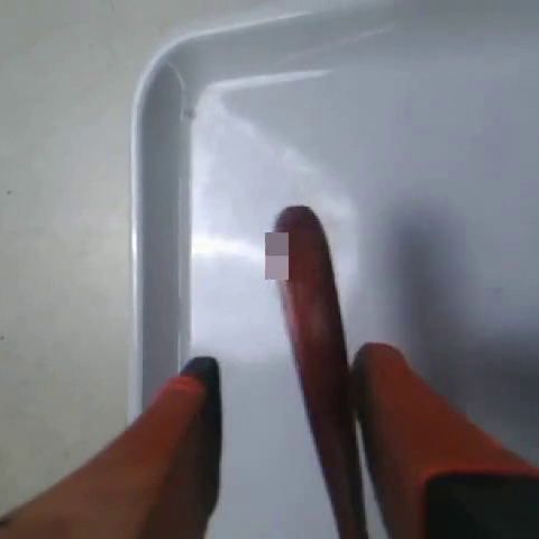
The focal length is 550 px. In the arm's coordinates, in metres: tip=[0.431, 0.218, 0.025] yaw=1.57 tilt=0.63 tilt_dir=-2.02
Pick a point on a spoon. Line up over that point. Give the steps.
Spoon: pixel (314, 309)
Going straight down, the gripper lands at: (372, 353)
Offset right in the picture ~ 0.012 m (measured parallel to the ground, though from here the point appears left of the landing spot)
Offset up in the picture ~ 0.024 m
Picture right, in the arm's axes = (cos(yaw), sin(yaw)) = (cos(1.57), sin(1.57)) = (0.001, 1.000)
Picture up, in the arm's axes = (-sin(yaw), cos(yaw)) = (-1.000, 0.001)
Move = offset right * picture right + offset up * picture up = 0.012 * (0.001, 1.000) + 0.024 * (-1.000, 0.001) = (-0.024, 0.012) m
Target = tip + move = (0.431, 0.218) + (-0.024, 0.012) = (0.407, 0.230) m
Distance to move = sqrt((-0.024)**2 + 0.012**2) = 0.027 m
Already lined up (within 0.02 m)? 0.027 >= 0.02, so no
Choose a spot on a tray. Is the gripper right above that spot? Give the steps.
Tray: pixel (160, 168)
Going straight down, the gripper lands at: (372, 353)
Offset right in the picture ~ -0.079 m
Offset up in the picture ~ 0.052 m
Picture right, in the arm's axes = (cos(yaw), sin(yaw)) = (cos(1.57), sin(1.57)) = (0.001, 1.000)
Picture up, in the arm's axes = (-sin(yaw), cos(yaw)) = (-1.000, 0.001)
Move = offset right * picture right + offset up * picture up = -0.079 * (0.001, 1.000) + 0.052 * (-1.000, 0.001) = (-0.052, -0.079) m
Target = tip + move = (0.431, 0.218) + (-0.052, -0.079) = (0.379, 0.139) m
Distance to move = sqrt((-0.052)**2 + (-0.079)**2) = 0.095 m
Lined up (within 0.02 m)? 0.095 >= 0.02, so no
